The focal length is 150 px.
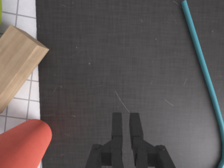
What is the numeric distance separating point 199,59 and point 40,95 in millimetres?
226

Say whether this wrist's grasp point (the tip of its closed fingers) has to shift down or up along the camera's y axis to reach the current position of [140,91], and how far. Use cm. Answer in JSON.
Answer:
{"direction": "up", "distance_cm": 2.8}

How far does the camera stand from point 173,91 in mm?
217

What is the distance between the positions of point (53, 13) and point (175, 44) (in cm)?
16.9

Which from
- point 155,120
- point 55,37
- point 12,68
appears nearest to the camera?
point 12,68

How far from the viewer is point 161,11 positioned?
20.3 centimetres

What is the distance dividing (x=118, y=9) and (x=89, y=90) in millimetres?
116

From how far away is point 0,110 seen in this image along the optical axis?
0.625ft

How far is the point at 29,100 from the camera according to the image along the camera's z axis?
204mm

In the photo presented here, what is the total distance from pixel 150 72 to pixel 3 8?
20.9cm

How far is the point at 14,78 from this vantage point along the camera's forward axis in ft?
0.546

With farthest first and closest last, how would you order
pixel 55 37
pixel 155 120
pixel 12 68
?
pixel 155 120, pixel 55 37, pixel 12 68

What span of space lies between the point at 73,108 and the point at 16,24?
0.431 ft

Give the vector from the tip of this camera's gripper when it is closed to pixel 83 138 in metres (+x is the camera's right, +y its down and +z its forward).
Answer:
(-0.055, 0.039, 0.053)

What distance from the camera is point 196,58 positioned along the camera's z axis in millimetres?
214

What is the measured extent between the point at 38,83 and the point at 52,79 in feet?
0.064

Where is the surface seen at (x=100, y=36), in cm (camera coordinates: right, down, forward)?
(-1.5, -6.4, 20.1)

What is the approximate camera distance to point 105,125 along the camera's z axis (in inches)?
8.47

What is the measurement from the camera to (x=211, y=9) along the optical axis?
0.682 ft

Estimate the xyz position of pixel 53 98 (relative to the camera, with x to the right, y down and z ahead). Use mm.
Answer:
(-80, 20, 206)

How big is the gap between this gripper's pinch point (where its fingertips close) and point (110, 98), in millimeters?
55

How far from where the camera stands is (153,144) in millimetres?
224

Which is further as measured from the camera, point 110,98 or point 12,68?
point 110,98

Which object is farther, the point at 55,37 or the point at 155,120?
the point at 155,120

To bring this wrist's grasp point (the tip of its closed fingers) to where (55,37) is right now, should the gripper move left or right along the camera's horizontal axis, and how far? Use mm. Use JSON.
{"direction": "left", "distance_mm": 89}

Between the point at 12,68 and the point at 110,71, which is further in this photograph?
the point at 110,71

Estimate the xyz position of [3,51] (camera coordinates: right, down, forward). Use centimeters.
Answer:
(-11.7, -3.5, 16.1)
